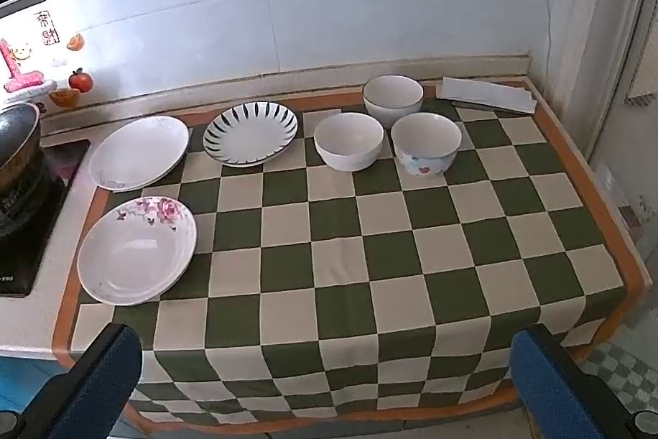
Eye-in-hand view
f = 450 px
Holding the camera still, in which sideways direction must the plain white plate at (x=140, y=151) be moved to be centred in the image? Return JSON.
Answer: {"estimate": "right"}
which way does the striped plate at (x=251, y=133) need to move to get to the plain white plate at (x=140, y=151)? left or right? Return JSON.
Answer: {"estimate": "left"}
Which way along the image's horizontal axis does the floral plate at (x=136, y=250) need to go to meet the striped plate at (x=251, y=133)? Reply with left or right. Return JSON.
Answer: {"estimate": "right"}
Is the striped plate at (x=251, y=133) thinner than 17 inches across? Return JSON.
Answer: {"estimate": true}
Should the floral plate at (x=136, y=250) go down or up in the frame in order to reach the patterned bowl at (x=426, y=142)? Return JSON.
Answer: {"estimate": "up"}
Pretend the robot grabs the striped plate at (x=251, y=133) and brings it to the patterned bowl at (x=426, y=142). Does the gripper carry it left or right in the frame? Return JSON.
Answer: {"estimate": "right"}
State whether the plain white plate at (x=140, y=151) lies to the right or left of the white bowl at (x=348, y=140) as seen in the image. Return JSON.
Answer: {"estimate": "left"}
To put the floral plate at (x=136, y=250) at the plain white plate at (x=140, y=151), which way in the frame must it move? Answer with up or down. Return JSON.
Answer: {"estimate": "up"}
